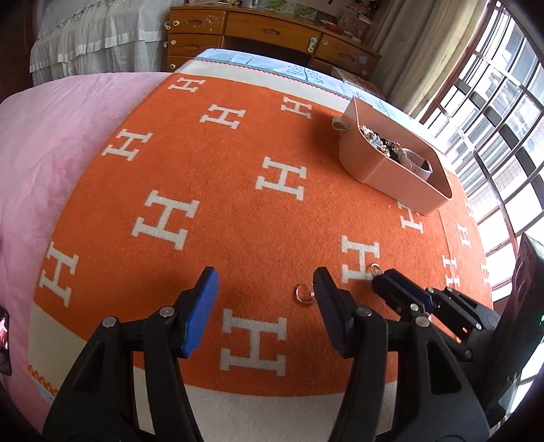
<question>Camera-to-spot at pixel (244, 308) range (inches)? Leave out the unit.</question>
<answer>5.4</answer>
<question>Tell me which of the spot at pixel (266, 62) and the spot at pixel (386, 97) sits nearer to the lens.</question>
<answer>spot at pixel (266, 62)</answer>
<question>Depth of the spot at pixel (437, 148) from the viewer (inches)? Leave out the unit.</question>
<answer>15.7</answer>
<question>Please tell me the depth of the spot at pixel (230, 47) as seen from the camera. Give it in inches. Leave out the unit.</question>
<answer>35.5</answer>
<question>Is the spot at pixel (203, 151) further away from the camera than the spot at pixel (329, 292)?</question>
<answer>yes</answer>
